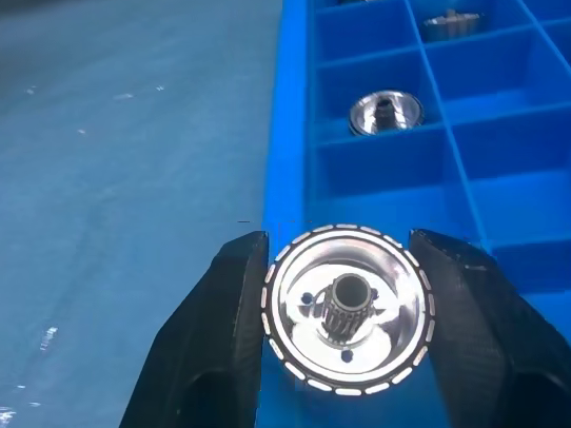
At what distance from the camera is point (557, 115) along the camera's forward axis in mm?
153

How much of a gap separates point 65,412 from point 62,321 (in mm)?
47

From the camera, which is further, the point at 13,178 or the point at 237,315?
the point at 13,178

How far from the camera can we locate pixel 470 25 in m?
0.208

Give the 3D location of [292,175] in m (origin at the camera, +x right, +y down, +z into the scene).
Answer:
(0.002, -0.013, 0.146)

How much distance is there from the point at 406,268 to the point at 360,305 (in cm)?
1.5

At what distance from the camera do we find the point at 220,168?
9.55 inches

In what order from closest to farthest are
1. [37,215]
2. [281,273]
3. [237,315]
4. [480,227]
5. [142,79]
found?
[237,315] < [281,273] < [480,227] < [37,215] < [142,79]

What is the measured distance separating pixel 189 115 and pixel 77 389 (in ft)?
0.586

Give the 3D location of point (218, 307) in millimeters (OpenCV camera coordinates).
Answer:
(-12, 16, 73)

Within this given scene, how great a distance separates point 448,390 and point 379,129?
126mm

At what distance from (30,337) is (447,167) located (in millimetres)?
208

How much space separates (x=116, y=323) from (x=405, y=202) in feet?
0.467

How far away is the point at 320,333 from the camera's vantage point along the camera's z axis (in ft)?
0.301

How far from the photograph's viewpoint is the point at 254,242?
0.098 metres

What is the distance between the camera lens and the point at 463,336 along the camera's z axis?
0.075 m

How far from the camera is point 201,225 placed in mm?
219

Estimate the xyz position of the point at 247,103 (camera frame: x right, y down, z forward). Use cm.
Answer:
(-2.5, -7.3, 27.4)

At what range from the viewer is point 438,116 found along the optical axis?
16.7cm

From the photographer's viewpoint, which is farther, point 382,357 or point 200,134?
point 200,134

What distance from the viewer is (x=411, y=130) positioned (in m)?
0.161

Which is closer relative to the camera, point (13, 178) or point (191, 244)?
point (191, 244)

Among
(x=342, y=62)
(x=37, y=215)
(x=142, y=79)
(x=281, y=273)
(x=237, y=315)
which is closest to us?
(x=237, y=315)
